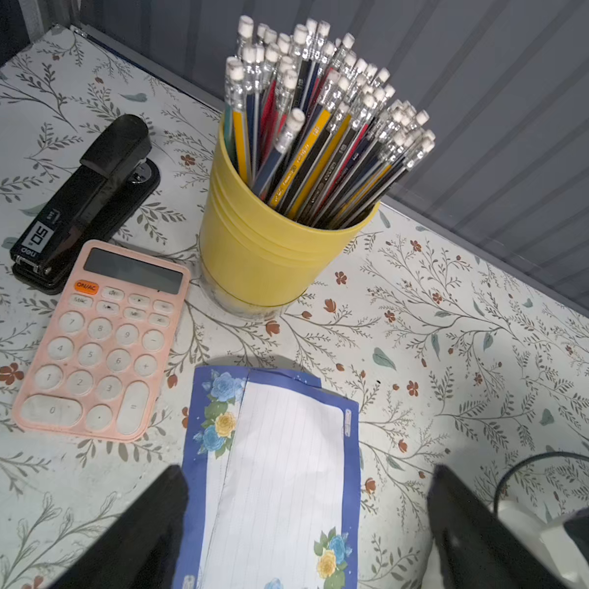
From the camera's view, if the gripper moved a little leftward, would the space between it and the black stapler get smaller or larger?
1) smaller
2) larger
1) smaller

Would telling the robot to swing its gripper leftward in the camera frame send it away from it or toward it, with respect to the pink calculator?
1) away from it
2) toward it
2) toward it

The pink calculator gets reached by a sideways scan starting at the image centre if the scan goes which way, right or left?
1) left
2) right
1) left

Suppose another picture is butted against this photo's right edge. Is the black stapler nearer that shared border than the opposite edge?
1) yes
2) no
2) no

